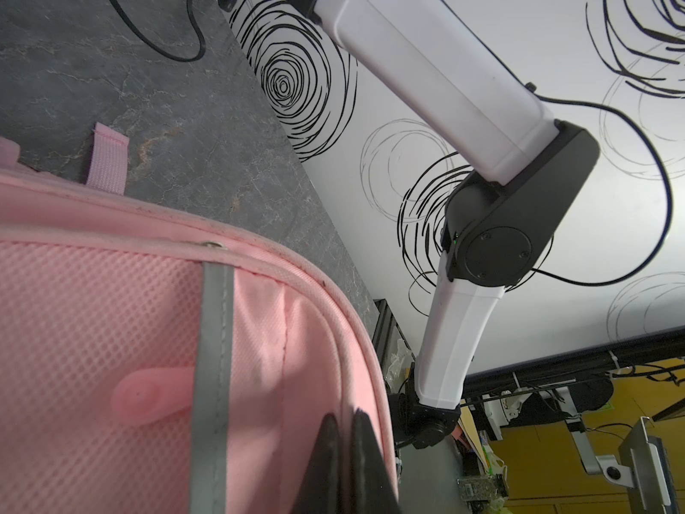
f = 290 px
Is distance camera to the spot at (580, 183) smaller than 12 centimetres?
no
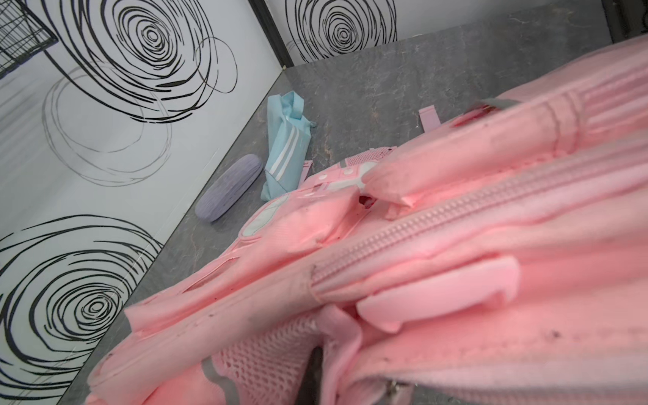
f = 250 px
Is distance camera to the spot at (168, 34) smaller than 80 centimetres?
yes
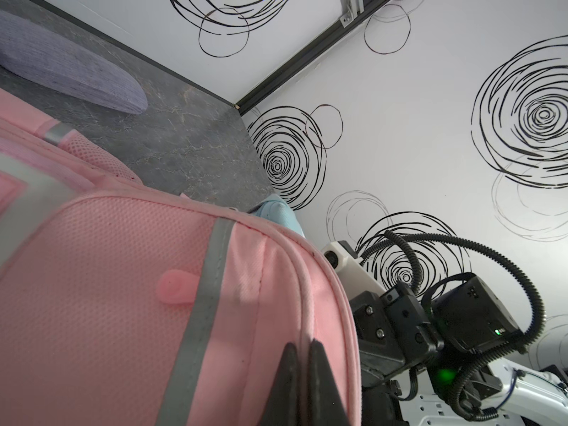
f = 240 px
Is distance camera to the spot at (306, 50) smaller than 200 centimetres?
yes
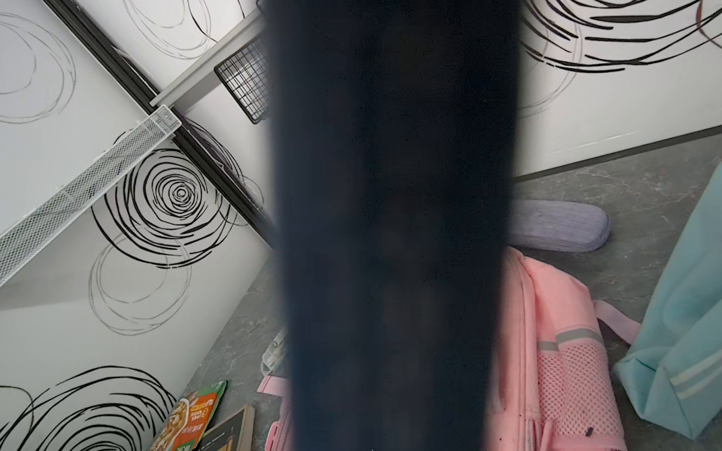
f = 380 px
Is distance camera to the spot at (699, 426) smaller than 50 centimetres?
yes
